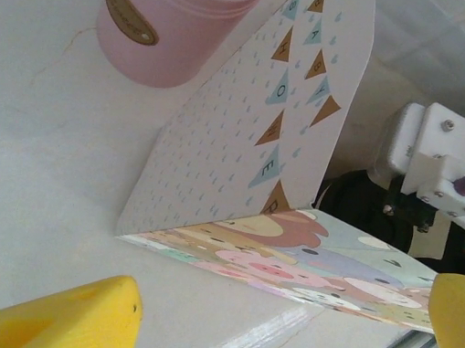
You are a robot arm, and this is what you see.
Hand placement for shoving the pink cup at x=160, y=23 away from the gripper: right or left side of it, from the camera's view? -> right
From the camera's perspective, if the gripper moves sideways to knock the pink cup at x=160, y=23 aside, is the gripper side farthest from the pink cup at x=160, y=23 its right or left? -> right
